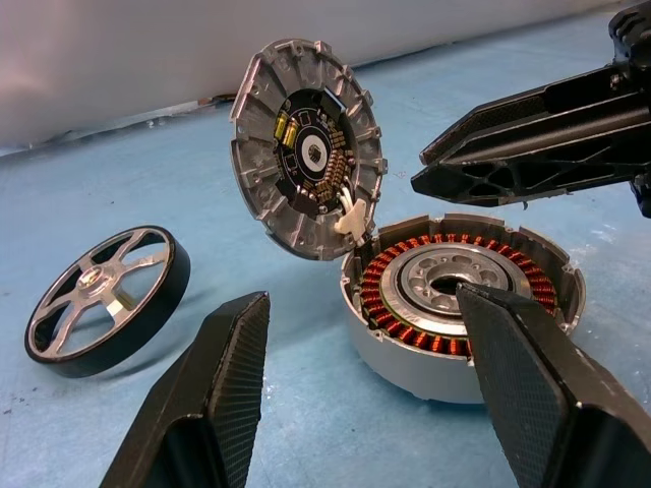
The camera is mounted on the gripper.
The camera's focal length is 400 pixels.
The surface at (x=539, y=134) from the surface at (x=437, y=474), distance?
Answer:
11.1 cm
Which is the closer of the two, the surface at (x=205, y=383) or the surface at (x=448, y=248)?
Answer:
the surface at (x=205, y=383)
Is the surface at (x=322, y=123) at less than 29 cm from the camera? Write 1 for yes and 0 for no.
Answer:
1
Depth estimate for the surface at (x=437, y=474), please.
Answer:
12.7 cm
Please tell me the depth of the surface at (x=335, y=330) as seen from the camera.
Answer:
18.2 cm
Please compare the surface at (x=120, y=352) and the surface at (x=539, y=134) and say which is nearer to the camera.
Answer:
the surface at (x=539, y=134)
